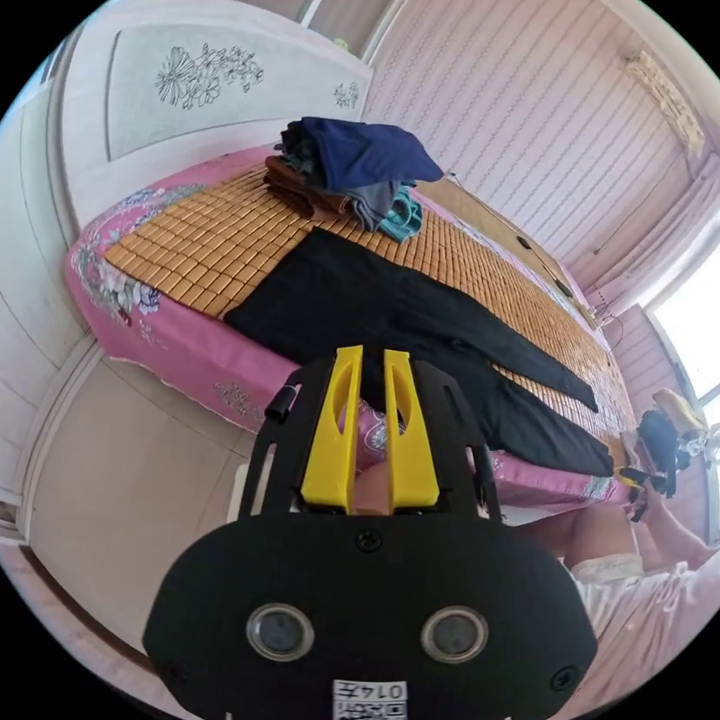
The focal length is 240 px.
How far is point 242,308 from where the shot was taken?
432 mm

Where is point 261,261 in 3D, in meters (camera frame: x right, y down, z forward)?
(-0.239, -0.232, 0.534)

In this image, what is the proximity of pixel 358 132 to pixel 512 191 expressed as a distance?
2.54 meters

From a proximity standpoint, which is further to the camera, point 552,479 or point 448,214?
point 448,214

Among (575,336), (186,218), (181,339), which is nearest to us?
(181,339)

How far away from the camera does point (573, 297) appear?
5.376 feet

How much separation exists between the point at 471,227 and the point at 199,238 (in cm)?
151.3

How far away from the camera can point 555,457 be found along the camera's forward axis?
0.57m

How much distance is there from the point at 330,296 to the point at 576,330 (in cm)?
168.8

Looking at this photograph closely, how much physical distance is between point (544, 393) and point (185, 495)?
142.2cm

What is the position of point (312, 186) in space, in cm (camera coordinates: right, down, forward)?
(-14.3, -49.1, 58.9)

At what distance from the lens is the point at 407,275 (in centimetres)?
67.8

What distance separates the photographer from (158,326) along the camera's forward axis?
41.8cm

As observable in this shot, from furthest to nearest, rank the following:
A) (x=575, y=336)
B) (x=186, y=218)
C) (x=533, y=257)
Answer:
(x=533, y=257)
(x=575, y=336)
(x=186, y=218)

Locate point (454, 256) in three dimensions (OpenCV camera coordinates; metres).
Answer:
(0.400, -0.445, 0.944)

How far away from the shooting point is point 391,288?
0.62 meters

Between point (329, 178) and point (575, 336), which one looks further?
point (575, 336)

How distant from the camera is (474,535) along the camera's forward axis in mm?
46

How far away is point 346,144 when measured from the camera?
20.60 inches

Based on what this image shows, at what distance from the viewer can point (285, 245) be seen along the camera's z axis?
592mm

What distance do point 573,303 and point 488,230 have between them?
1036 millimetres

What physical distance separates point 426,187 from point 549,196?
180.3 centimetres

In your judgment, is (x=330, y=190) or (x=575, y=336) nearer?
(x=330, y=190)
